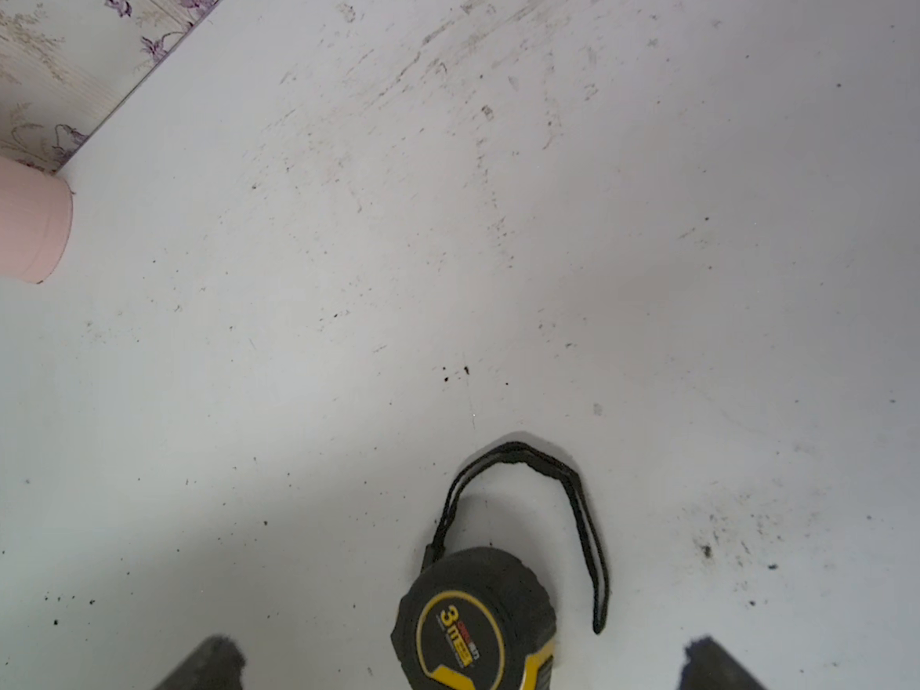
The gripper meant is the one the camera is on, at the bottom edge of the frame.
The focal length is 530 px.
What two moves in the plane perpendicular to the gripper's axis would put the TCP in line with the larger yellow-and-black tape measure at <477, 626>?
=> Right: 1 centimeter, down: 8 centimeters
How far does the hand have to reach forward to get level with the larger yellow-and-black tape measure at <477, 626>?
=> About 8 centimeters
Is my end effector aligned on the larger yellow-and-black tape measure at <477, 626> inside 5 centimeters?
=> Nope
